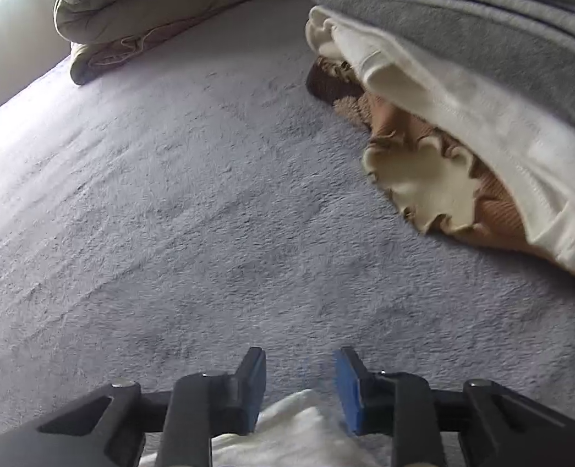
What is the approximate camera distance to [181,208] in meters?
0.32

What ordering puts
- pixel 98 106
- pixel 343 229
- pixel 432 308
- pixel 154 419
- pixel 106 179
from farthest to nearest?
pixel 98 106 → pixel 106 179 → pixel 343 229 → pixel 432 308 → pixel 154 419

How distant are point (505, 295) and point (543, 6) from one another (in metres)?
0.13

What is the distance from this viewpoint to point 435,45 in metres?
0.19

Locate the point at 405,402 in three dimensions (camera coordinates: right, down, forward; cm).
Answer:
(2.4, 3.4, 7.7)

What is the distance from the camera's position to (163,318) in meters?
0.24

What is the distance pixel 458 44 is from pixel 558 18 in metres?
0.06

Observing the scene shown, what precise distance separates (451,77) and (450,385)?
5.83 inches

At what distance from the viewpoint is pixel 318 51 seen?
322 millimetres

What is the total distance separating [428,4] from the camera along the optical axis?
7.47 inches

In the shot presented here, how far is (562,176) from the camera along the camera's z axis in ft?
0.44

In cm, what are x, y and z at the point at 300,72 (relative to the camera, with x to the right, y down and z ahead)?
(1.3, -17.4, 42.0)

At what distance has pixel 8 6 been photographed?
1.73 metres

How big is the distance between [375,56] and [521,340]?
0.17 m

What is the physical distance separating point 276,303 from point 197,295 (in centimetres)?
5.4

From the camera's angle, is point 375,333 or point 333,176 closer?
point 375,333

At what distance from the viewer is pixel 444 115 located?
0.20 metres

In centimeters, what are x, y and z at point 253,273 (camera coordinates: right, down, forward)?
(-2.0, 2.4, 24.2)

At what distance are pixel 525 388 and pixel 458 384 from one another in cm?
3.0

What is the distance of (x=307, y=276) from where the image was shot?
0.23 metres

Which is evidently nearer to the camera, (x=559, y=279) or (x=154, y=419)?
(x=154, y=419)

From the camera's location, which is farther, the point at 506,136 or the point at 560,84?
the point at 506,136

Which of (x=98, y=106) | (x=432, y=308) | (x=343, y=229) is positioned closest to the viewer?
(x=432, y=308)
